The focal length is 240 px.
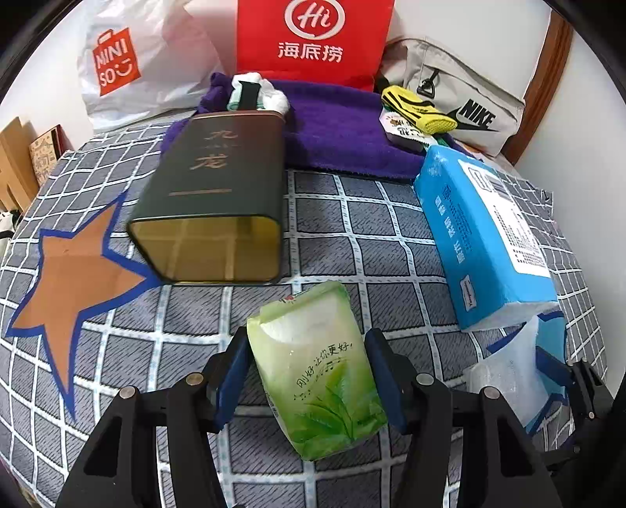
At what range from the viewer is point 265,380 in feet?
0.307

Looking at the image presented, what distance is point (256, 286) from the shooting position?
0.475 feet

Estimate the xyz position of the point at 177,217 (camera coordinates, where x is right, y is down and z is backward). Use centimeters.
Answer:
(-5.6, -2.3, -9.0)

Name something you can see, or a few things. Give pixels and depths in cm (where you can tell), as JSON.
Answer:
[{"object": "white bag", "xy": [129, 67]}, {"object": "grey Nike bag", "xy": [462, 102], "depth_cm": 28.0}, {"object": "red bag", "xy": [313, 39]}, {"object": "green tissue pack", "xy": [317, 371], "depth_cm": 9.6}, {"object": "dark tin box", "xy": [211, 203], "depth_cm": 9.4}, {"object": "purple towel", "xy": [340, 129], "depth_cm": 26.4}]

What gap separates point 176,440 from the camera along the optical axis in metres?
0.047

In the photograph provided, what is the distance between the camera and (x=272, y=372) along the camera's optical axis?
0.094 meters

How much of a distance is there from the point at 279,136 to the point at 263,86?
17.6 cm

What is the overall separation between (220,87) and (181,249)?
11.42 inches

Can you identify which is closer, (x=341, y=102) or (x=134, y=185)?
(x=134, y=185)

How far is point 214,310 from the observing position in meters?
0.133

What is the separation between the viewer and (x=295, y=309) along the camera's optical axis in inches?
4.29

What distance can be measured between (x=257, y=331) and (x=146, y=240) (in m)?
0.073

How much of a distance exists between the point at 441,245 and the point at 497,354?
0.102 meters

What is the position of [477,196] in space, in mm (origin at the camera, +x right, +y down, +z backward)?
(125, -56, -141)

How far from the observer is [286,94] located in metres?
0.294

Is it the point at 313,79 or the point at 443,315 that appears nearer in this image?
the point at 443,315

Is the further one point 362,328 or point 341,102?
point 341,102

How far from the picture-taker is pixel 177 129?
17.0cm
